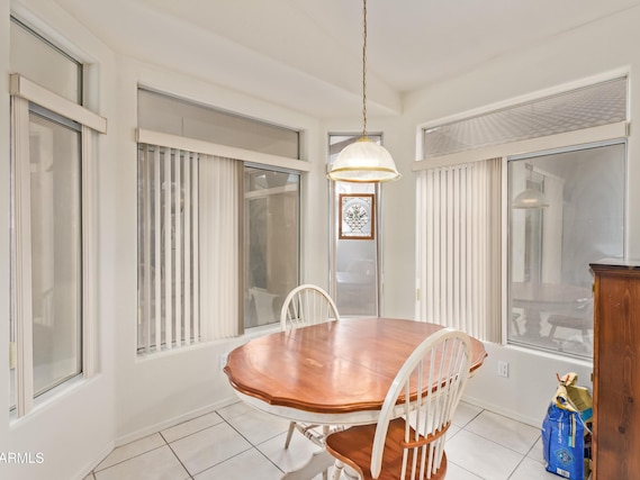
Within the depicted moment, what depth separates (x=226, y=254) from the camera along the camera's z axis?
2.93 m

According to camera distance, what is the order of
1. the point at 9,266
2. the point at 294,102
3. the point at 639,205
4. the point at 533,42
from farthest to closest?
the point at 294,102 > the point at 533,42 > the point at 639,205 > the point at 9,266

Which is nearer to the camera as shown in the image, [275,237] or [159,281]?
[159,281]

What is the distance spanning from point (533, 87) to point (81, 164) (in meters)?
3.13

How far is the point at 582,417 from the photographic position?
2017mm

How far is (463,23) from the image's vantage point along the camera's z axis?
7.91 feet

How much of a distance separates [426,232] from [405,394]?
211cm

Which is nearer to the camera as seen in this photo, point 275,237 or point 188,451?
point 188,451

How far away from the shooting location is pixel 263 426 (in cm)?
258

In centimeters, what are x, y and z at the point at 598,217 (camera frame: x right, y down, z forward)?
(190, -15, 238)

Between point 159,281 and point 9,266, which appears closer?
point 9,266

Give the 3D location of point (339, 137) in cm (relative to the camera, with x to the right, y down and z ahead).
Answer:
(19, -103, 356)

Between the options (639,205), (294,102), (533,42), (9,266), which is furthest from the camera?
(294,102)

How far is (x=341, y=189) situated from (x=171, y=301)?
1.86 metres

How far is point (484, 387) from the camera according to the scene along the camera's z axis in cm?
285

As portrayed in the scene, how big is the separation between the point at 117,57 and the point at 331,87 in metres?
1.49

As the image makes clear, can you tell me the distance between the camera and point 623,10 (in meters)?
2.19

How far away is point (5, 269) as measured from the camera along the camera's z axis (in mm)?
1589

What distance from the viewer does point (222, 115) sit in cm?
295

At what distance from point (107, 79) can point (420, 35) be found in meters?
2.15

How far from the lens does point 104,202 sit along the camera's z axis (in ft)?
7.30

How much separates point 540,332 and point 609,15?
7.17ft

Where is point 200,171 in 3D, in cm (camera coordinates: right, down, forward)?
(-93, -53, 275)
